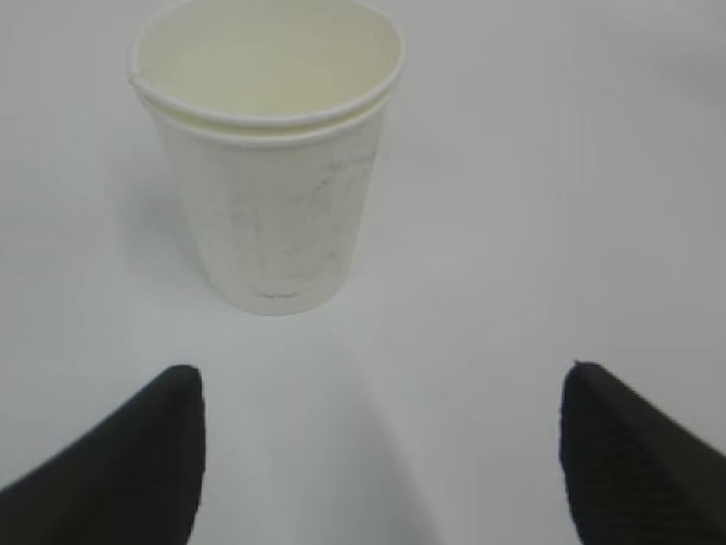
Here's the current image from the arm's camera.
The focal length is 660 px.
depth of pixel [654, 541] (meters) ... 0.084
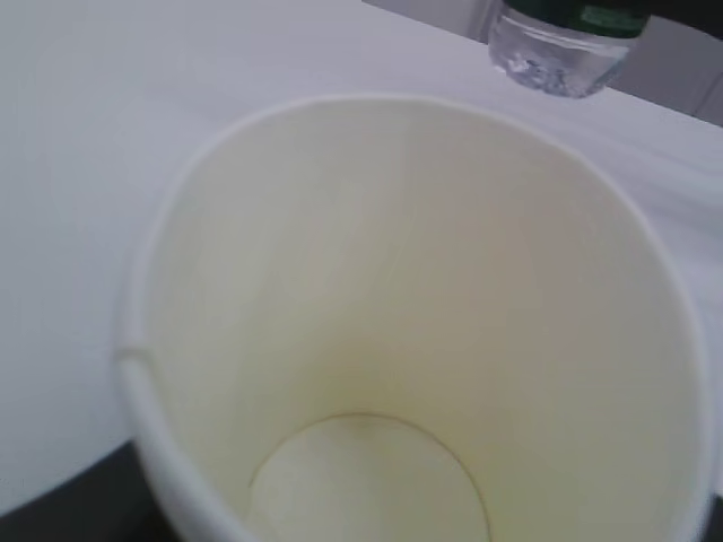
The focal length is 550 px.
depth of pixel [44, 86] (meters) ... 0.312
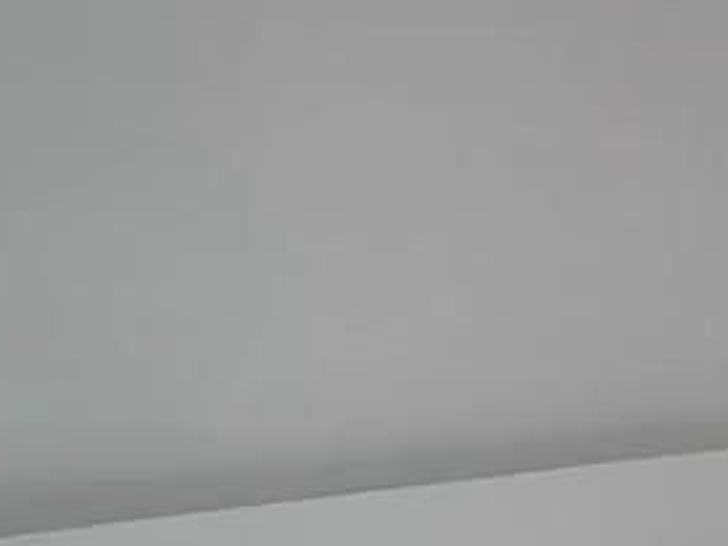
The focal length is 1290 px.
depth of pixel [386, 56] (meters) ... 0.444
